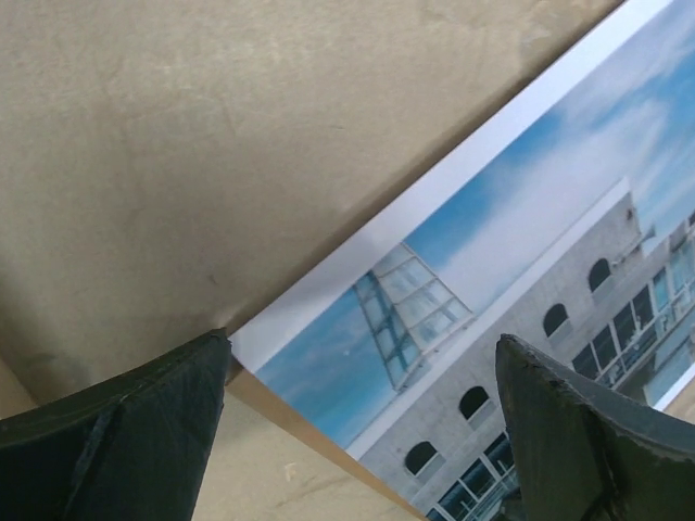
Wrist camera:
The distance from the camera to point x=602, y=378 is 27.8 centimetres.
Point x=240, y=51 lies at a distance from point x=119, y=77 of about 3.1 centimetres.
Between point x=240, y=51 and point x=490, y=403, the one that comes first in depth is point x=240, y=51.
